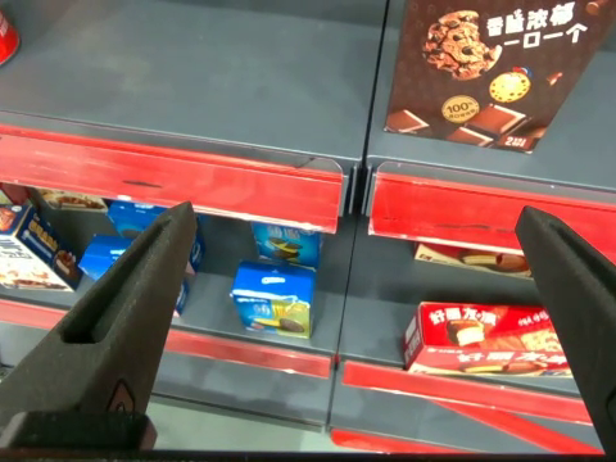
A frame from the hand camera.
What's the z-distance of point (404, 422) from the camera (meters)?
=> It's about 0.86 meters away.
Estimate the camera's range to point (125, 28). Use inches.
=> 12 inches.
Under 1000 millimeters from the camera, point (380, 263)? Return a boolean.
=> True
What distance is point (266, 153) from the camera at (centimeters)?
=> It's 25 centimeters away.
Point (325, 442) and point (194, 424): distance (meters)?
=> Somewhere around 0.29 meters.
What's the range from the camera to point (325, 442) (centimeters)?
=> Point (325, 442) sits about 92 centimeters away.
